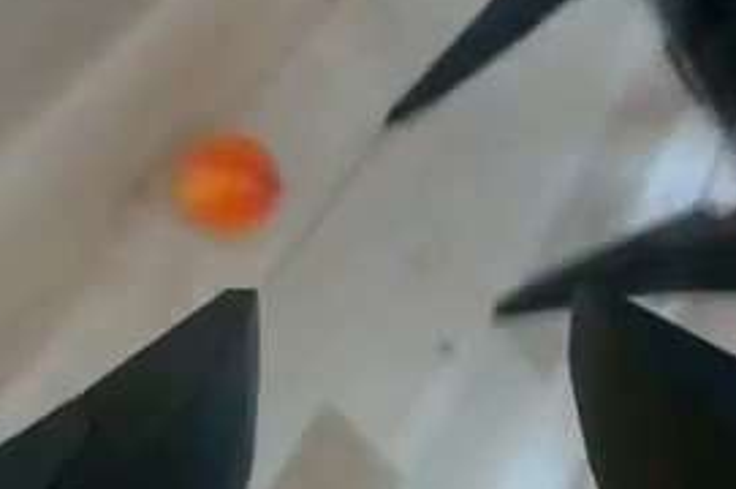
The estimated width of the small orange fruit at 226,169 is 3.4 cm.
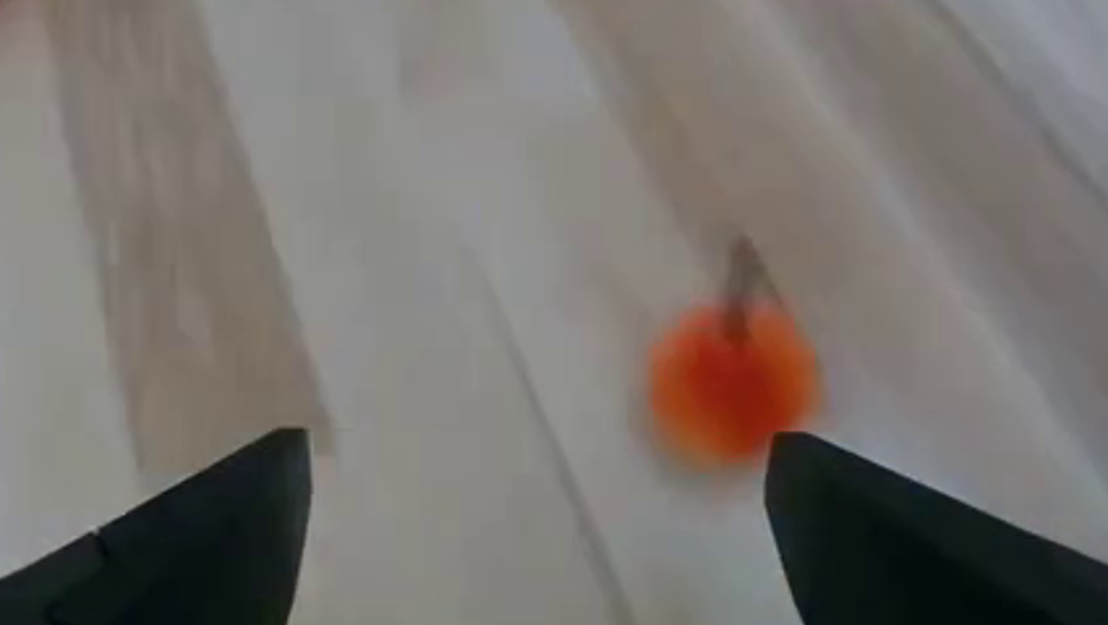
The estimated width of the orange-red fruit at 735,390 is 3.2 cm.
